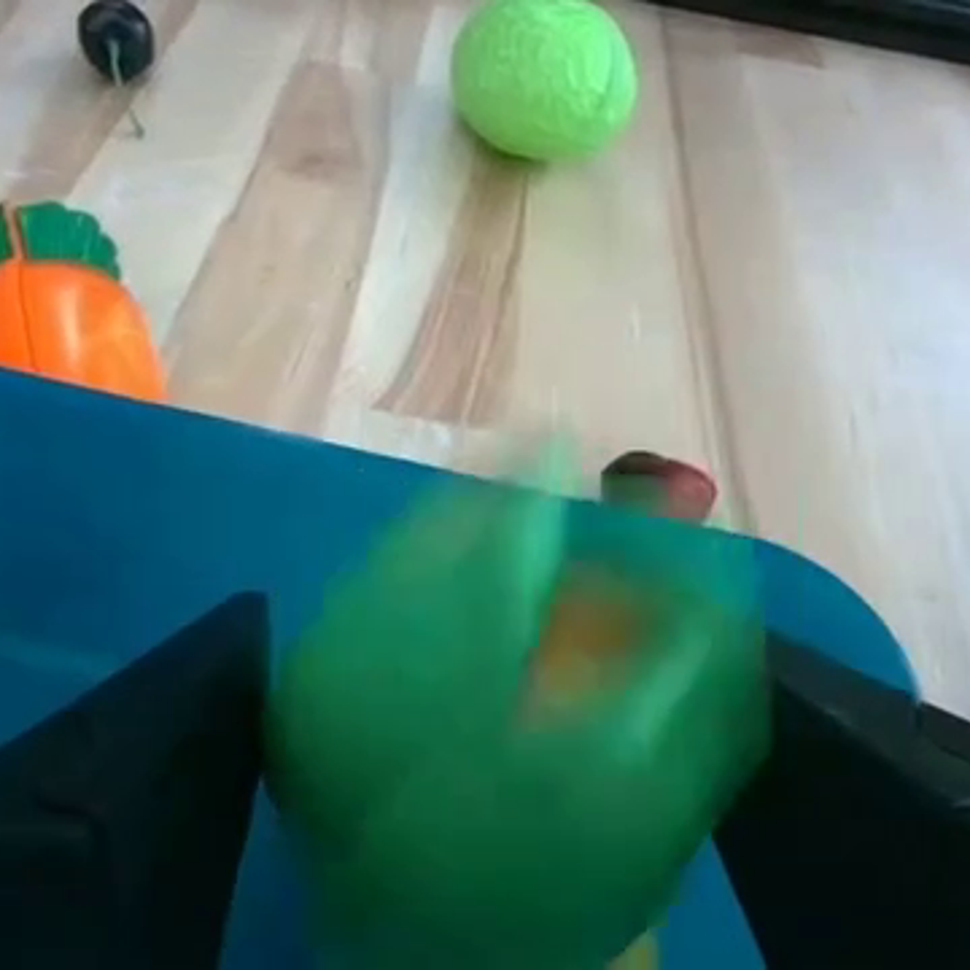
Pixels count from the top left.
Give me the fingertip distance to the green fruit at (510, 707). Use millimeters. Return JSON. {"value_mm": 36}
